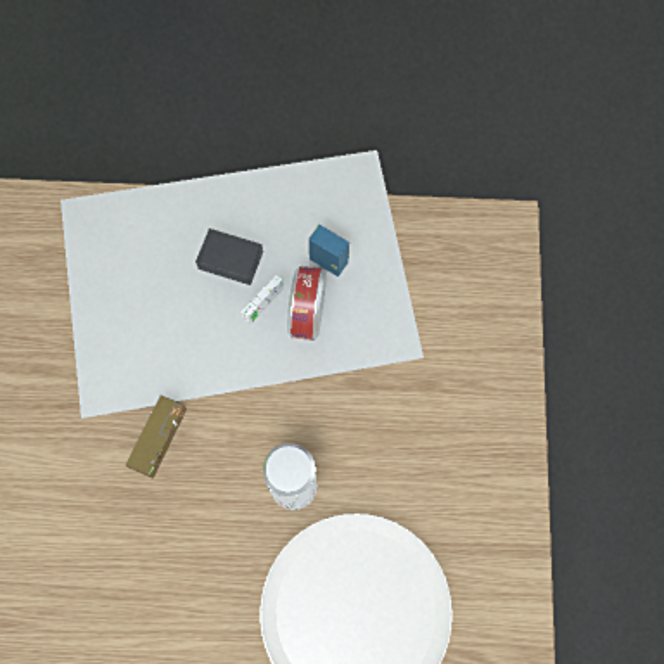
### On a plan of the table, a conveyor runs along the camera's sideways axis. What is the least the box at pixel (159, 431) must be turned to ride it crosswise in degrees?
22

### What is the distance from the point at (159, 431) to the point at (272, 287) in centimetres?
21

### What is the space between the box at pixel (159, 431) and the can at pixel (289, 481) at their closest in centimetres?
12

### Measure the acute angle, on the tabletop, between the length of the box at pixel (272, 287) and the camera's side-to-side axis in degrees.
49

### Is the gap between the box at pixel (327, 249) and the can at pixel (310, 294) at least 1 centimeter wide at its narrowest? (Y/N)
Y

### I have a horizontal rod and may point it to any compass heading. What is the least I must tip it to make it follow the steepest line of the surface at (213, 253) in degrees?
0

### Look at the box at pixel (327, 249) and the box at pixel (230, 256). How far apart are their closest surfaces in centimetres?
6

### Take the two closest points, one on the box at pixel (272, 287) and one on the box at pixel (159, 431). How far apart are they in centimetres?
13

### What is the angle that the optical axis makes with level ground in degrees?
72

